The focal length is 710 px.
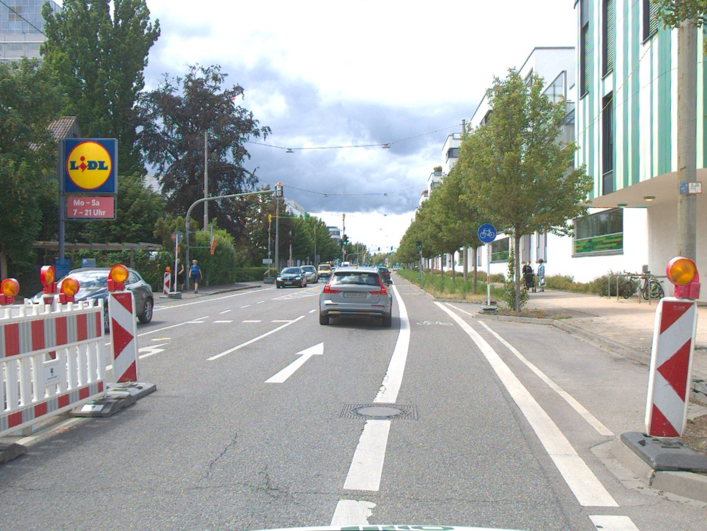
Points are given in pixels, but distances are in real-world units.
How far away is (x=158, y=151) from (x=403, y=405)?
62161 mm

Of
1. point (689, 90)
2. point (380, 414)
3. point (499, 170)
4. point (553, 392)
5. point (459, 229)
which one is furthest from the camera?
point (459, 229)

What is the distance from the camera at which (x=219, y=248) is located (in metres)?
50.2

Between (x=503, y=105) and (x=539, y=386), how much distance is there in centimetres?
1372

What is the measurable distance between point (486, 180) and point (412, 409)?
589 inches

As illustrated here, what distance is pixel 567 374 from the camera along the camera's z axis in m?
10.1

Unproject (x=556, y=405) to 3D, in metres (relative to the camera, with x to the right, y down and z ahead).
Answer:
(2.18, 1.43, 7.68)

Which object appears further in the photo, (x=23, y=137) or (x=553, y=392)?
(x=23, y=137)

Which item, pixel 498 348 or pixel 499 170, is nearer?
pixel 498 348

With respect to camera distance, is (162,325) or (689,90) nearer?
(689,90)

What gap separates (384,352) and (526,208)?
36.0 feet

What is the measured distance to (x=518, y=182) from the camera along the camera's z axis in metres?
21.0

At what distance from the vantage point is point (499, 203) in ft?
68.8

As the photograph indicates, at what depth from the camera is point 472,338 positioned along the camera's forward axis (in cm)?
1521

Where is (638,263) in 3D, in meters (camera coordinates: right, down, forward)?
(12.49, -0.09, 31.12)

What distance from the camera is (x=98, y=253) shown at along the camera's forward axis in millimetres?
39919

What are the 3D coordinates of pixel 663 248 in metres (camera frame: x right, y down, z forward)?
(12.33, -0.64, 28.21)

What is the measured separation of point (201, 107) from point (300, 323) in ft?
173

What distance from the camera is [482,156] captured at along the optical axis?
21958 millimetres

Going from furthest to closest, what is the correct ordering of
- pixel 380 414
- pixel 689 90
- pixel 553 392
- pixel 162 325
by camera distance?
pixel 162 325 > pixel 689 90 > pixel 553 392 > pixel 380 414

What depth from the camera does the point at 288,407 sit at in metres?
7.34

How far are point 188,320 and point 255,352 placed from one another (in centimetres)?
852

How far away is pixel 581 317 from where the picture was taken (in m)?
19.5
